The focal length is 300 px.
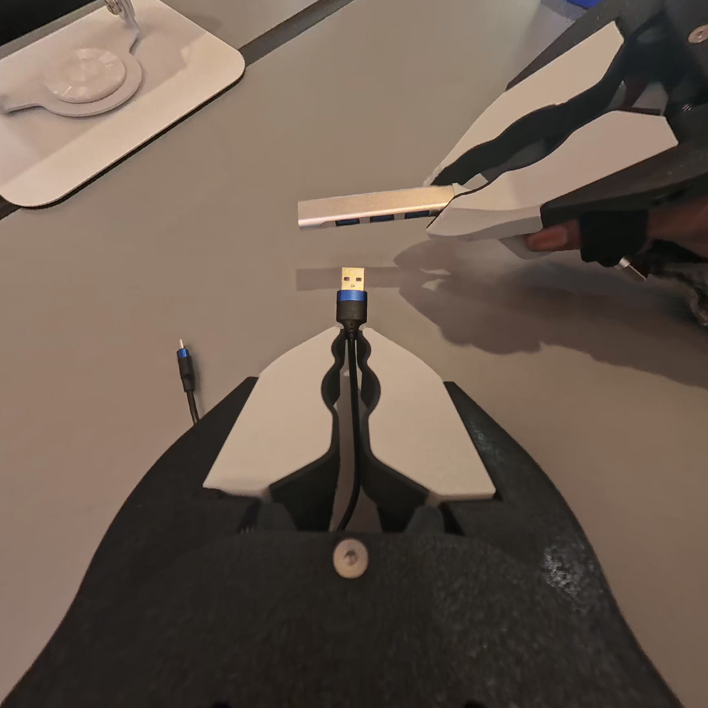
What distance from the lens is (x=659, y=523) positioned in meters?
0.17

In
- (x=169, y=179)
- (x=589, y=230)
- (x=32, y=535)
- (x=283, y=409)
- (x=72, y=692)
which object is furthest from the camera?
(x=169, y=179)

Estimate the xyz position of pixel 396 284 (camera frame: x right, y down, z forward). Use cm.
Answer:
(3.0, -4.9, 20.8)

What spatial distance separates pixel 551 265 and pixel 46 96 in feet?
1.38

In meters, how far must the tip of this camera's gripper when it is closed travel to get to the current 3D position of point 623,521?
0.18

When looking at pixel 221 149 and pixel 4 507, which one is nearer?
pixel 4 507

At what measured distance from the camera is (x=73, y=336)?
0.629 feet

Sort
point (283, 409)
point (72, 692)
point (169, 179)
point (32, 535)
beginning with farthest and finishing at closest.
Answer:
1. point (169, 179)
2. point (32, 535)
3. point (283, 409)
4. point (72, 692)

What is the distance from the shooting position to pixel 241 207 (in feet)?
0.74

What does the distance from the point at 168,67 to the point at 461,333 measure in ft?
1.12

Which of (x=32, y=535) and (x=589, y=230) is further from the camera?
(x=32, y=535)

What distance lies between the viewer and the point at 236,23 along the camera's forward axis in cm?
28.8

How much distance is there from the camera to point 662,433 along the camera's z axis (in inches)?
7.11

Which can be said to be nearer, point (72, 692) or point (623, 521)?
point (72, 692)

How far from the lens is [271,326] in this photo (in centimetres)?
19.7

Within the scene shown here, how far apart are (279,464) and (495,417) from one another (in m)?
0.15

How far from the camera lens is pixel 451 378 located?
18.9 centimetres

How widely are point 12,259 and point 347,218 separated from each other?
0.786 feet

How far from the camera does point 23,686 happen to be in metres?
0.04

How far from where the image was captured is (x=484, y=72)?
275 mm

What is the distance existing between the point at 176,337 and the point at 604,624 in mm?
220

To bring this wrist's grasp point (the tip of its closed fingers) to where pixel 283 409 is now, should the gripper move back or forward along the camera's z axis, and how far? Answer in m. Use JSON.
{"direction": "back", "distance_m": 0.060}

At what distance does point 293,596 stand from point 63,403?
0.700ft

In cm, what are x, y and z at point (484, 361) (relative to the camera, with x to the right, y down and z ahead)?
(8.5, 0.5, 19.3)

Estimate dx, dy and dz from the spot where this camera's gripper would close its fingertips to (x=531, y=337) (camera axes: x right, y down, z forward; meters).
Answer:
(0.119, -0.001, 0.055)

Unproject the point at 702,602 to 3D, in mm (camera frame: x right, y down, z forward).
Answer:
(182, 130, 155)

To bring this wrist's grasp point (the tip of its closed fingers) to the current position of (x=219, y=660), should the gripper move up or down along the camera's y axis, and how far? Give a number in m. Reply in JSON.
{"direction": "down", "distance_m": 0.050}
